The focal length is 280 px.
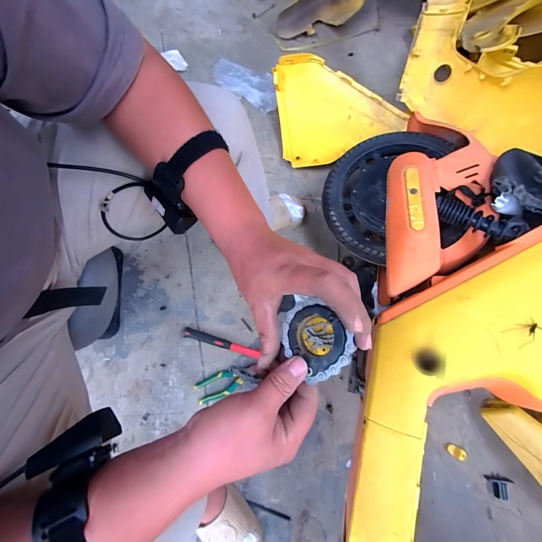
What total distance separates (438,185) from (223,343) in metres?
0.658

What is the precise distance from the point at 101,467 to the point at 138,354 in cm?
58.8

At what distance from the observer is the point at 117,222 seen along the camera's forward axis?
0.414 m

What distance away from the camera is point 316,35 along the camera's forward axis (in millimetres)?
1001

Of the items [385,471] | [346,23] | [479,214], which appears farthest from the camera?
[346,23]

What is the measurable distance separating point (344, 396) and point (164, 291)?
58.4 cm

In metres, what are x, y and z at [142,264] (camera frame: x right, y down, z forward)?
(-0.390, -0.023, 0.844)

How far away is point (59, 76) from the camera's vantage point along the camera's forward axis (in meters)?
0.227

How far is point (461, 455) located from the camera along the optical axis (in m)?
0.708

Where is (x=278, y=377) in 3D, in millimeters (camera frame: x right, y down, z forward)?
(6, 93, 248)

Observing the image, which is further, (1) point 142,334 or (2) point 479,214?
(1) point 142,334

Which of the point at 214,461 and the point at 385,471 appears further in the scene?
the point at 385,471

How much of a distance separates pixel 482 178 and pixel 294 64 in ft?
2.094

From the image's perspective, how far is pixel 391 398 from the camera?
20.56 inches

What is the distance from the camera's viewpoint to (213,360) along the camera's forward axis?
793 mm

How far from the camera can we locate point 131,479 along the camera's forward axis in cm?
22.5

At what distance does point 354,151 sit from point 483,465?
2.877 ft

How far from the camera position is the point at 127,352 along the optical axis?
788 mm

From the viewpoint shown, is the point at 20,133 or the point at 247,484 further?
the point at 247,484

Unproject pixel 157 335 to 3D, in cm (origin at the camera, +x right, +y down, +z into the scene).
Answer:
(-32.1, 18.0, 79.8)

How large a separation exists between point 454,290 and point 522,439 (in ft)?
1.470

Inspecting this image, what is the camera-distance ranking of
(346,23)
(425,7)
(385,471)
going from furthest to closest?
(346,23)
(425,7)
(385,471)

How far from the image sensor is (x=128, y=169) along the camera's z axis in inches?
13.90
